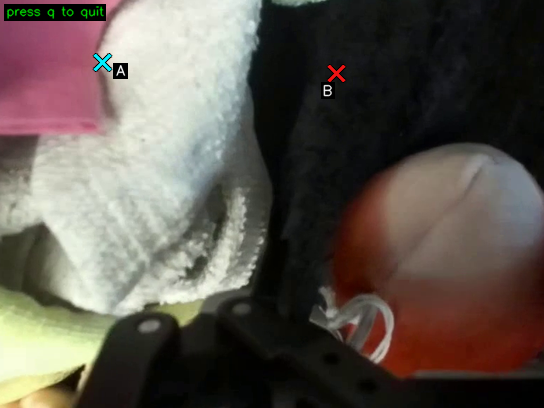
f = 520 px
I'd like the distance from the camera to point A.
I'd estimate 13.0cm.
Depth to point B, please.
Around 19.4cm.
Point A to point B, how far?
~9.3cm
